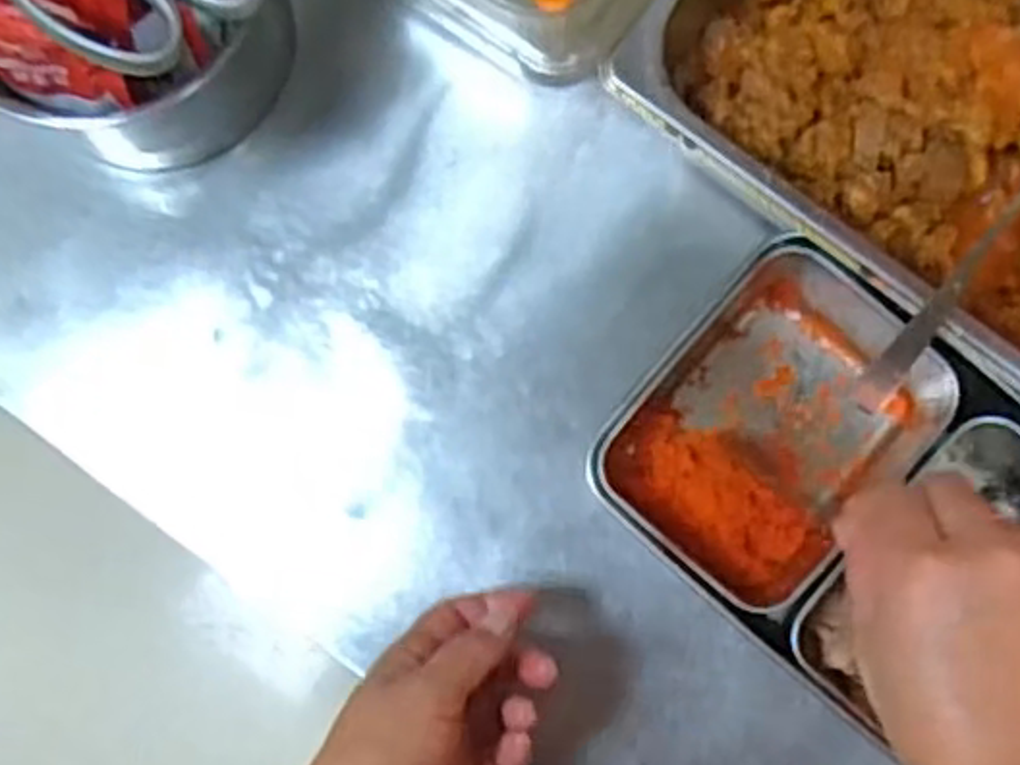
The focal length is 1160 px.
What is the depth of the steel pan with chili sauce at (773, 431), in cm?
51.8
